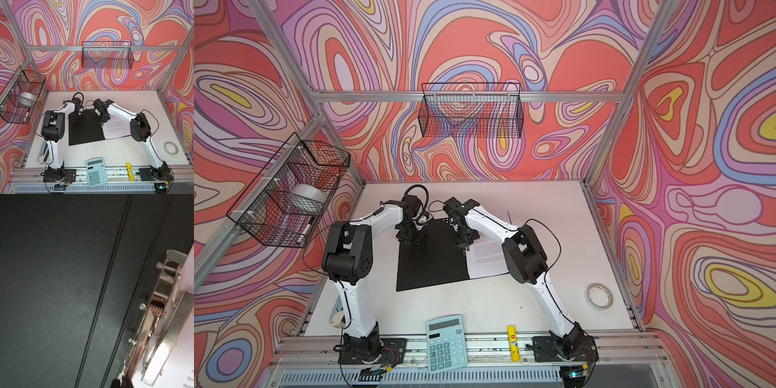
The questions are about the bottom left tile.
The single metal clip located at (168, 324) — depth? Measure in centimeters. The single metal clip located at (168, 324) lies at roughly 10.0 cm from the camera.
